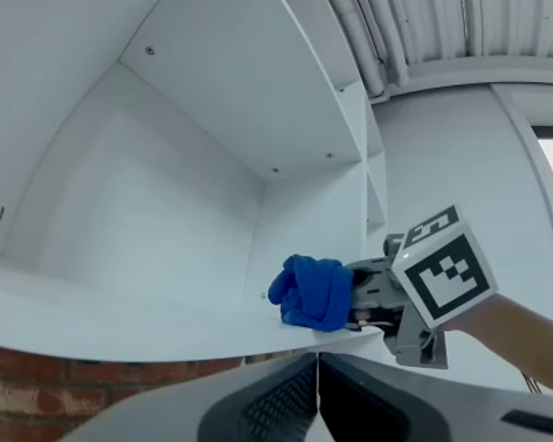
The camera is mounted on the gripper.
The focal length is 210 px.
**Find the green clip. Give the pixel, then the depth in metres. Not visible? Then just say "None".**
None

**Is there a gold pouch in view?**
no

